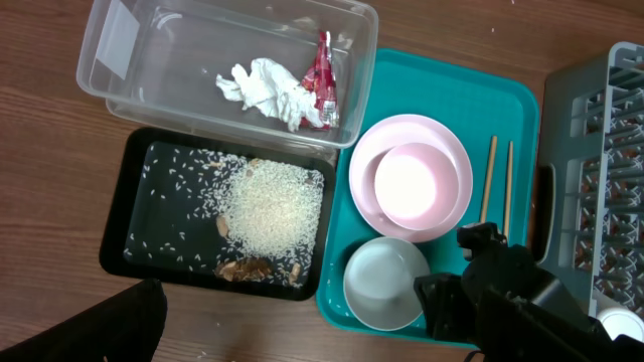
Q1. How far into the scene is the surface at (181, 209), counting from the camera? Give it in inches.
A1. The estimated depth of the surface at (181, 209) from the camera is 17.4 in.

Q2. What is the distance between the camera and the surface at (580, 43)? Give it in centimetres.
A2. From the viewpoint of this photo, the surface at (580, 43) is 56.1 cm away.

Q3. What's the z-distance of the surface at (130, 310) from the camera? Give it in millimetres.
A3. The camera is separated from the surface at (130, 310) by 78 mm.

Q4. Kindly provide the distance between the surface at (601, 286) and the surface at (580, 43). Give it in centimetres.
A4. The actual distance between the surface at (601, 286) and the surface at (580, 43) is close to 40.9 cm.

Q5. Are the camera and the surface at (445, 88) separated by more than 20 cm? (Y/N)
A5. Y

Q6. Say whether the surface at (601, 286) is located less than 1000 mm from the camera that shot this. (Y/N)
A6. Y

